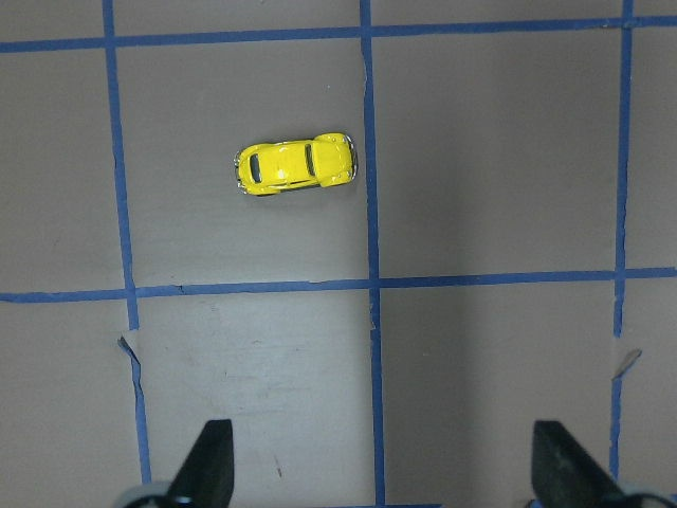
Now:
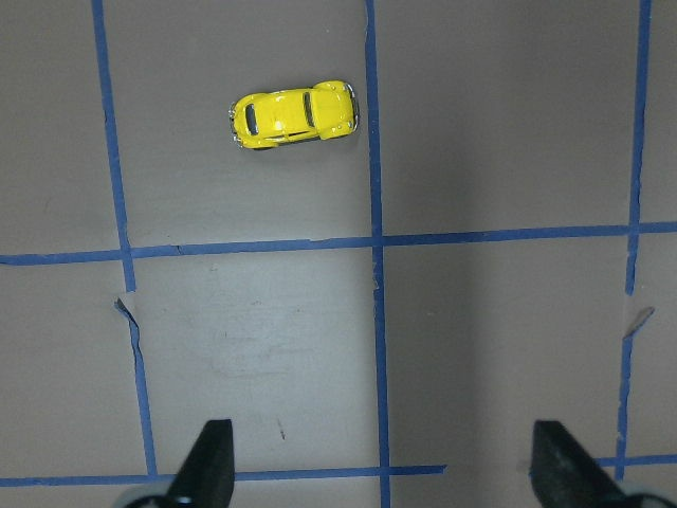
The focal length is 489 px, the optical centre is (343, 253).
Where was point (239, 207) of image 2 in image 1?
[241, 250]
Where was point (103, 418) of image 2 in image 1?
[102, 455]
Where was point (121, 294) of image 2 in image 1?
[124, 332]
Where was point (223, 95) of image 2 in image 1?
[229, 144]
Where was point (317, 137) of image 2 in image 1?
[318, 184]
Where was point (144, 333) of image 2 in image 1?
[145, 371]
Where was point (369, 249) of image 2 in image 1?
[366, 291]
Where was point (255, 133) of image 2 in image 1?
[258, 181]
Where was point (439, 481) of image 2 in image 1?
out of view
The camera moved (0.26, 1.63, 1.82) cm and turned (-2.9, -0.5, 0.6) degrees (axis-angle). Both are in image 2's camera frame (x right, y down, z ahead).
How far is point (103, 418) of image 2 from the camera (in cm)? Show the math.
Same point in image 1: (102, 455)
Lens distortion: small
With the camera's turn undone = (102, 455) rotated by (2.9, 0.5, -0.6) degrees = (114, 428)
Disparity in x = 114 − 103 = 11 px
Pixels from centre = 114 − 343 = -229 px
Depth = (focal length × move right − pixels from centre × move ahead) ÷ disparity = (489 × 0.26 − (-229) × 1.82) ÷ 11 = (127.14 − (-416.78)) ÷ 11 = 543.92 ÷ 11 = 49.4 cm
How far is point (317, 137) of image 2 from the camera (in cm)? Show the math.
Same point in image 1: (318, 184)
Lens distortion: small
With the camera's turn undone = (318, 184) rotated by (2.9, 0.5, -0.6) degrees = (321, 159)
Disparity in y = 159 − 137 = 22 px
Pixels from centre = 159 − 253 = -94 px
Depth = (focal length × move down − pixels from centre × move ahead) ÷ disparity = (489 × 1.63 − (-94) × 1.82) ÷ 22 = (797.07 − (-171.08)) ÷ 22 = 968.15 ÷ 22 = 44.0 cm
